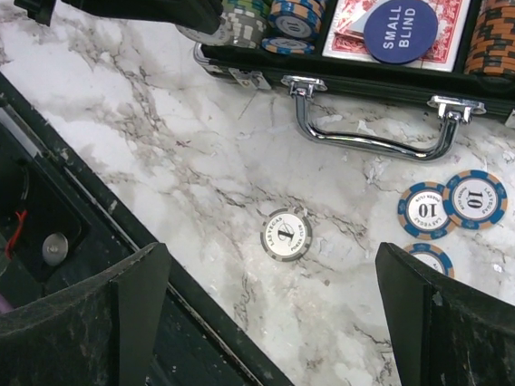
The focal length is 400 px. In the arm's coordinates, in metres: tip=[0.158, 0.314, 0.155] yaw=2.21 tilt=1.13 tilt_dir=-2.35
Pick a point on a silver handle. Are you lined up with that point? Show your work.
Silver handle: at (457, 110)
Going straight down, the gripper lands at: (343, 272)
Gap right in the picture ≈ 0.082 m
Gap up in the picture ≈ 0.096 m
Picture right, in the arm's axes = (cos(yaw), sin(yaw)) = (cos(2.21), sin(2.21)) = (-0.597, 0.803)
Picture up, in the arm's axes = (-sin(yaw), cos(yaw)) = (-0.803, -0.597)
Move = gap right × picture right + gap up × picture up = 0.082 × (-0.597, 0.803) + 0.096 × (-0.803, -0.597) = (-0.126, 0.009) m
Goal = tip + move = (0.158, 0.314) + (-0.126, 0.009) = (0.032, 0.323) m
Length of the move = √((-0.126)² + 0.009²) = 0.126 m
Lined up (within 0.02 m)? 0.126 ≥ 0.02, so no
